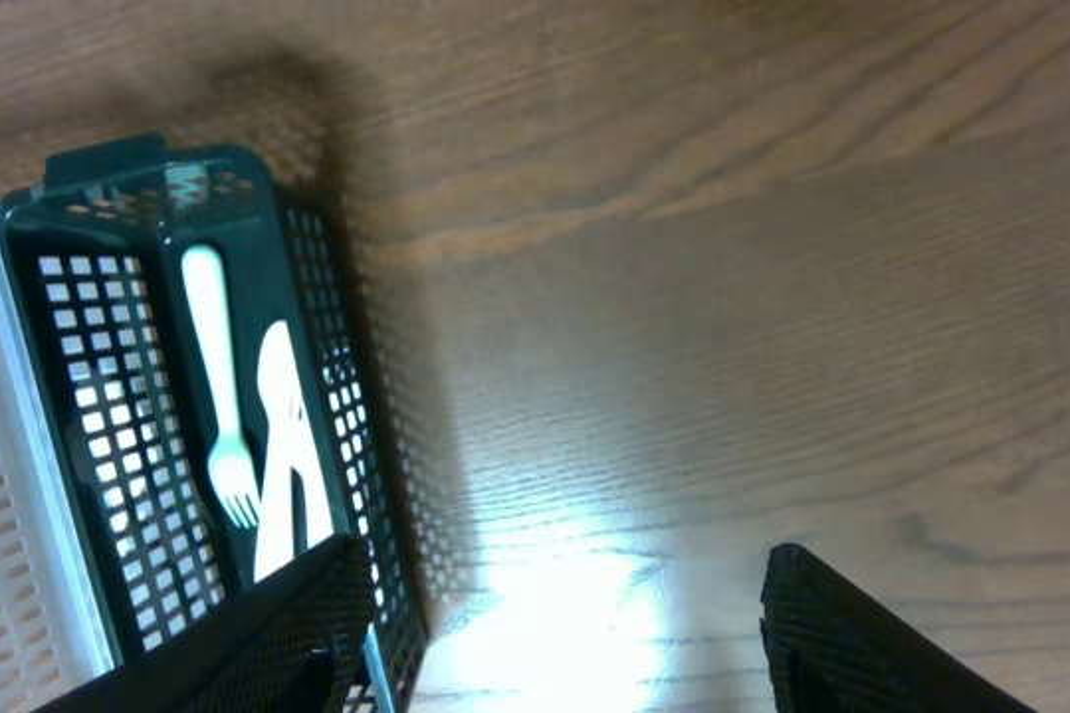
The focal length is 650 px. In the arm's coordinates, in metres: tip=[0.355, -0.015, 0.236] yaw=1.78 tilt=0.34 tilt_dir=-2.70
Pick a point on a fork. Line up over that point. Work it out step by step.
Fork: at (232, 474)
Spot straight below the gripper: (604, 376)
Gap right in the picture ≈ -0.202 m
Gap up in the picture ≈ -0.055 m
Picture right, in the arm's axes = (cos(yaw), sin(yaw)) = (cos(1.78), sin(1.78)) = (-0.208, 0.978)
Picture up, in the arm's axes = (-sin(yaw), cos(yaw)) = (-0.978, -0.208)
Move = gap right * picture right + gap up * picture up = -0.202 * (-0.208, 0.978) + (-0.055) * (-0.978, -0.208) = (0.096, -0.186) m
Goal = tip + move = (0.355, -0.015) + (0.096, -0.186) = (0.451, -0.201) m
Distance to move = sqrt(0.096^2 + (-0.186)^2) = 0.209 m
Lined up already (within 0.02 m)? 0.209 >= 0.02, so no
